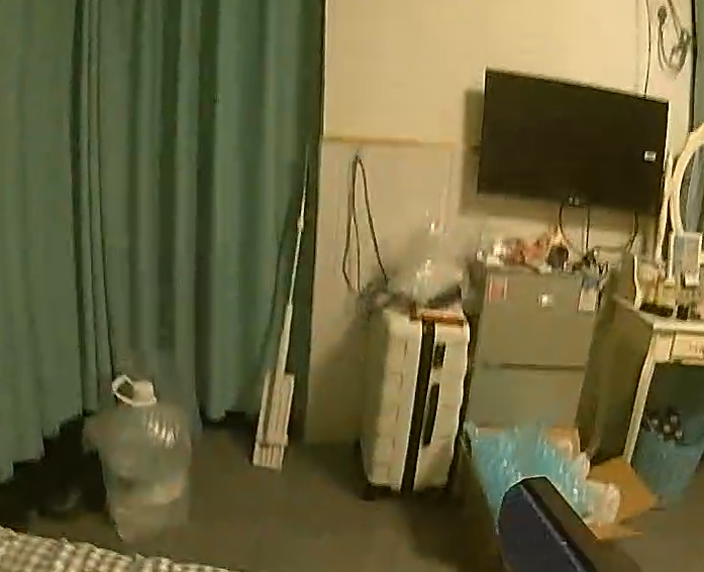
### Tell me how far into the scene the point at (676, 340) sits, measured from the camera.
1.846 m.

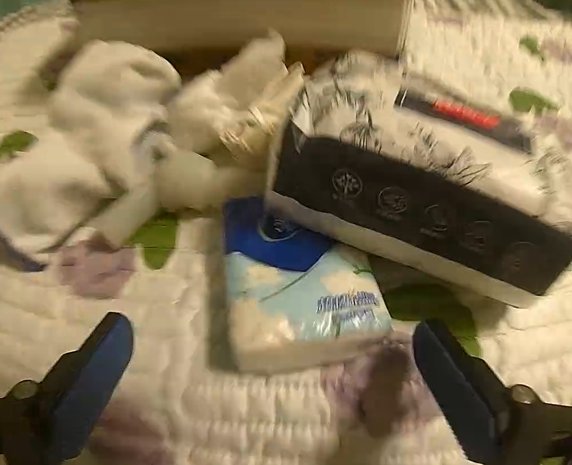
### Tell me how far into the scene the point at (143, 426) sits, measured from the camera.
0.114 m.

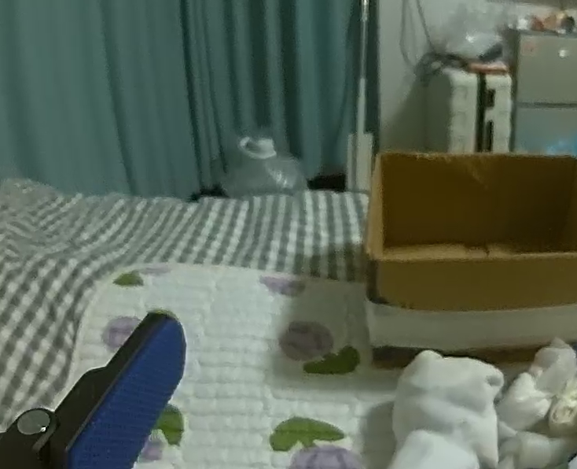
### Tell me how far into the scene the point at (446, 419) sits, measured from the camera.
0.283 m.

